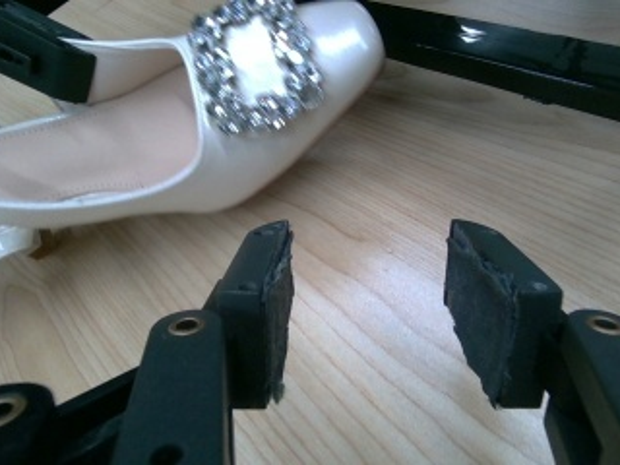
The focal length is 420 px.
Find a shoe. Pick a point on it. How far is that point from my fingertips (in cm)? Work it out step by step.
Where the fingertips would meet: pixel (369, 256), depth ≈ 11.2 cm
Shoe: pixel (216, 101), depth ≈ 14.6 cm
Forward = object depth - fingertip depth = 14.6 - 11.2 = 3.4 cm
Right of the fingertips ≈ -5.1 cm
Down from the fingertips ≈ -5.2 cm
Straight-line distance = √(forward² + right² + down²) = √(3.4² + (-5.1)² + (-5.2)²) = 8.0 cm
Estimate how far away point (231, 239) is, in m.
0.197
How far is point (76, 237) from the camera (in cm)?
23.1
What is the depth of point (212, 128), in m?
0.148
